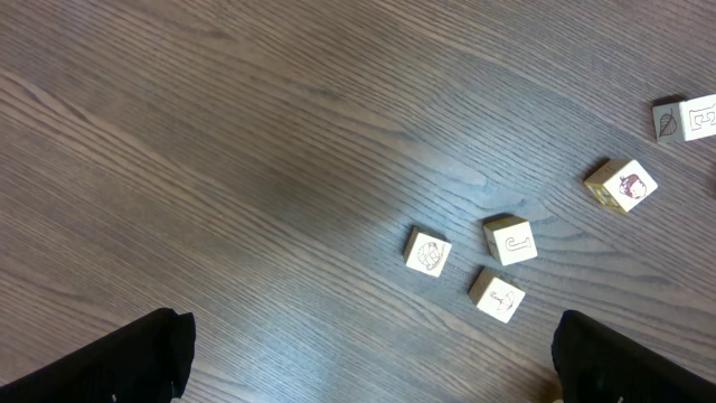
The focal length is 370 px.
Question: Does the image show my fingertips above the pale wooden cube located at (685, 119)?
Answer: No.

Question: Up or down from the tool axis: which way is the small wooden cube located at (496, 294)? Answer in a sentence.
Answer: It's down in the gripper's frame.

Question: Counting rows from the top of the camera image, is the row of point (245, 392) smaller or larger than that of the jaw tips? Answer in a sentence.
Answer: The row number is larger for point (245, 392).

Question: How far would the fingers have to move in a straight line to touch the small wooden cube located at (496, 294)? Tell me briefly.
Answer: approx 23.4 cm

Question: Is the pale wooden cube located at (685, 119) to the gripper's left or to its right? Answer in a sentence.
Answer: Pretty sure it's right.

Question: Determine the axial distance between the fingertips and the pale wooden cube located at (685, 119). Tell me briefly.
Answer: Around 20.1 cm forward.

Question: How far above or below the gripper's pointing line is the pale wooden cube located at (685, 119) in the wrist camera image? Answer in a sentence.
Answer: Moving 0.9 cm up aligns it.

